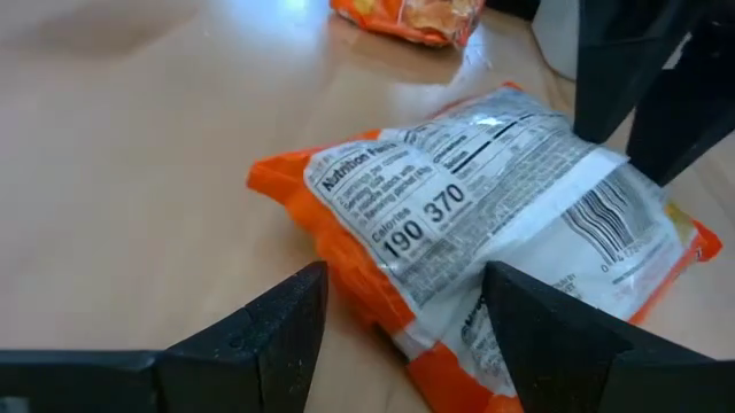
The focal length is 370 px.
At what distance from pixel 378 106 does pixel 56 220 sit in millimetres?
148

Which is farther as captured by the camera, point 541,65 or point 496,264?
point 541,65

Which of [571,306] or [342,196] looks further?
[342,196]

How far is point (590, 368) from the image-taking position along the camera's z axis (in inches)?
2.43

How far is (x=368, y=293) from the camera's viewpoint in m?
0.11

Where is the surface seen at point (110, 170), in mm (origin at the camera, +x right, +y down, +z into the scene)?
(-96, -15, 135)

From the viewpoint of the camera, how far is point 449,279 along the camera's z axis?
4.15 inches

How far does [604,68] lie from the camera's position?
14.0 centimetres

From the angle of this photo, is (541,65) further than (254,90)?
Yes

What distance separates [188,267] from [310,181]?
47 mm

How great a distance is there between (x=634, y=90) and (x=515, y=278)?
0.321 feet

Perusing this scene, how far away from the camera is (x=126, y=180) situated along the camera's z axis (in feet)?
0.44

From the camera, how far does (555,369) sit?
7.2cm

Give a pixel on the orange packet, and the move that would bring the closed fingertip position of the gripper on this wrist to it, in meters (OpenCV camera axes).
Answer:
(494, 230), offset (0.027, -0.013, 0.001)

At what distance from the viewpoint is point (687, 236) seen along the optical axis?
0.13 metres

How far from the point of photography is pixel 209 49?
20.6cm

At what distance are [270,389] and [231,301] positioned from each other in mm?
55

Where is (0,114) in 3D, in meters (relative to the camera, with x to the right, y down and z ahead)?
(-0.142, -0.037, 0.142)
